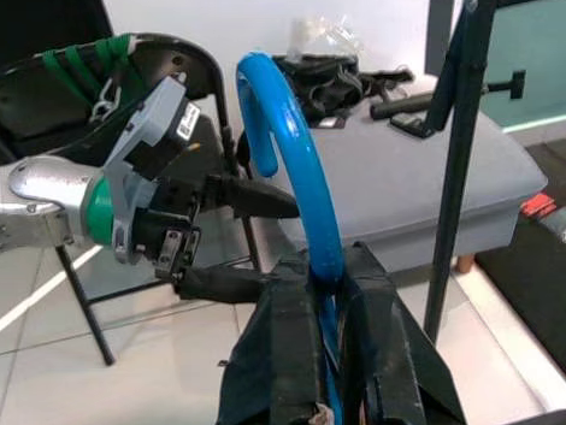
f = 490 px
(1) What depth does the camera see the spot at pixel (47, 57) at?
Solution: Roughly 75.6 centimetres
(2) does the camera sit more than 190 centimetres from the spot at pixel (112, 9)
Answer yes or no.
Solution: No
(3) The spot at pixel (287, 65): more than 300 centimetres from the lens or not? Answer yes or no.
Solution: No
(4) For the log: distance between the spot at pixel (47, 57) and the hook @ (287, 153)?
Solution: Roughly 80.0 centimetres
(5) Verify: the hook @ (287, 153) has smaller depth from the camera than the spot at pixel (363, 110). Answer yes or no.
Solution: Yes
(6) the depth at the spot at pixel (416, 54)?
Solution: Roughly 126.8 centimetres
